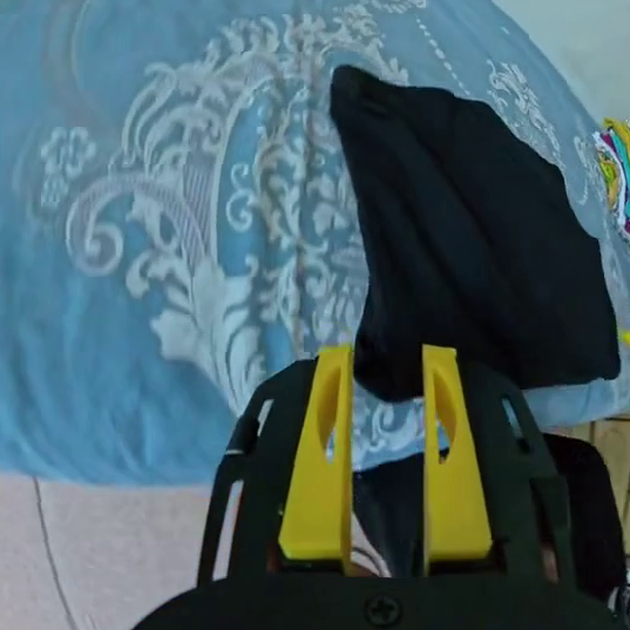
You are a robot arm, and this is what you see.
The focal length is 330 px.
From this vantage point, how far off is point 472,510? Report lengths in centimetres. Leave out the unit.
5.7

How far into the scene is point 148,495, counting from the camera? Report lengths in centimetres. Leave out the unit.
56.6

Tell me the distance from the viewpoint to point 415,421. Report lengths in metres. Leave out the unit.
0.241

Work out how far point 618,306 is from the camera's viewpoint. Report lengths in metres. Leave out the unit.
0.548

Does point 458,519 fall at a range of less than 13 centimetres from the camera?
Yep.

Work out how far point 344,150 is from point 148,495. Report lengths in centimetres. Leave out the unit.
68.0

